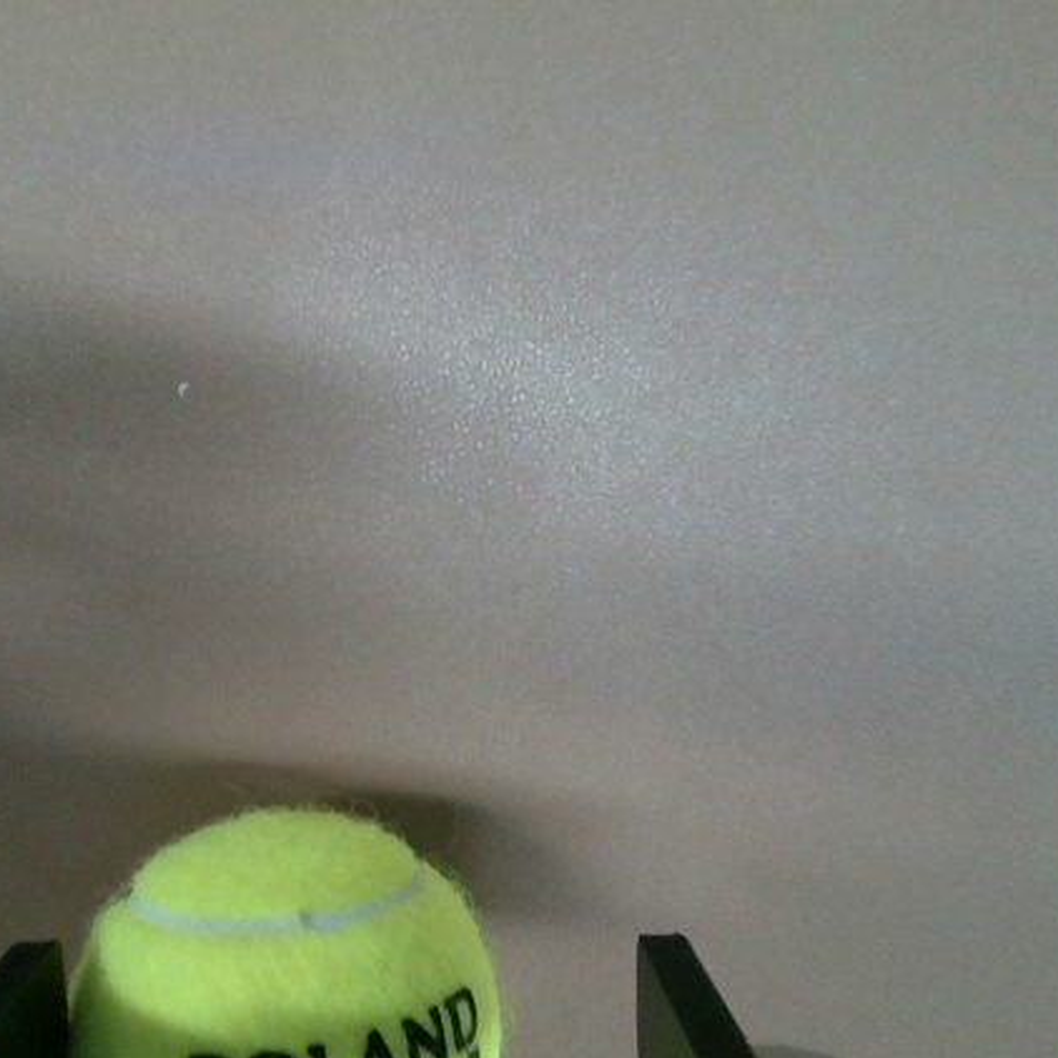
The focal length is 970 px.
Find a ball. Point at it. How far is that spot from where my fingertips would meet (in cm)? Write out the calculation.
Where the fingertips would meet: at (353, 959), depth ≈ 16.4 cm
Ball: at (287, 1001), depth ≈ 12.2 cm
Ahead = object depth - fingertip depth = 12.2 - 16.4 = -4.2 cm
Right of the fingertips ≈ -0.6 cm
Down from the fingertips ≈ -1.0 cm
Distance = √(ahead² + right² + down²) = √((-4.2)² + (-0.6)² + (-1.0)²) = 4.4 cm
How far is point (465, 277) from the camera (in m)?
0.16
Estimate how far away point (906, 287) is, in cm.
17.0
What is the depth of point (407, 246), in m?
0.16
